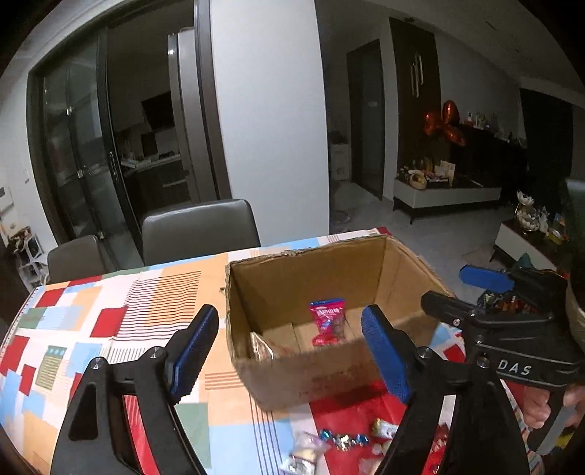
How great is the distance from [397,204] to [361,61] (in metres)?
2.063

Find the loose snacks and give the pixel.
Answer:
(342, 440)

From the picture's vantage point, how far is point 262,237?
1.481 metres

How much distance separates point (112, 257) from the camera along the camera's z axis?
1406mm

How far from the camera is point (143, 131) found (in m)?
2.694

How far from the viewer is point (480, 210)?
2.328 meters

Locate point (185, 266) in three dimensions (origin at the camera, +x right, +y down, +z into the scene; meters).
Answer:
(-0.276, 0.047, 0.546)

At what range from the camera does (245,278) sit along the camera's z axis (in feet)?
0.964

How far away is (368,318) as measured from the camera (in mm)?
102

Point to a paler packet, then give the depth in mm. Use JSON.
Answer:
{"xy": [260, 345], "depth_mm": 260}

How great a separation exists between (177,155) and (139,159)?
92.7 centimetres

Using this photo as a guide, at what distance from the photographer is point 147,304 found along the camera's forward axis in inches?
17.08

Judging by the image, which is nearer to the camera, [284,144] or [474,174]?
[284,144]

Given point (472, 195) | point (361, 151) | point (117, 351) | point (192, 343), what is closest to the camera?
point (192, 343)

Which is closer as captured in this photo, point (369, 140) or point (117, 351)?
point (117, 351)

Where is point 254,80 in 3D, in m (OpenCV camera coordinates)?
(-0.189, -0.899, 0.951)

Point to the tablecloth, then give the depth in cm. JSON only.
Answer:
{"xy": [121, 311], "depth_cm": 41.2}

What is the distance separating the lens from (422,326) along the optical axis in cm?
19.5

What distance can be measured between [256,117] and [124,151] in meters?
3.151

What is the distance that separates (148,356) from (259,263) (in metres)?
0.225

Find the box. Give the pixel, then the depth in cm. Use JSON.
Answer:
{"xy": [300, 380], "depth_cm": 19.4}
